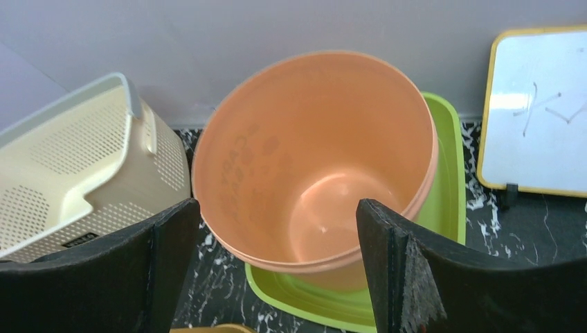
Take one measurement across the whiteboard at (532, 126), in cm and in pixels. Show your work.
Actual span ≈ 21.1 cm
Edges: (532, 31), (532, 191)
Span in pixels = 191 - 31 = 160 px
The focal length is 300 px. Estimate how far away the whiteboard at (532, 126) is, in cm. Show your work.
Distance = focal length × actual span / span in pixels = 300 × 21.1 / 160 = 39.6 cm
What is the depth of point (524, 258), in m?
0.39
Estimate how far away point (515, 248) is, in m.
0.40
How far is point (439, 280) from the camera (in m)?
0.07
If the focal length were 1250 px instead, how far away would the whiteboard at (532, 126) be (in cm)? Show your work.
Distance = focal length × actual span / span in pixels = 1250 × 21.1 / 160 = 164.8 cm
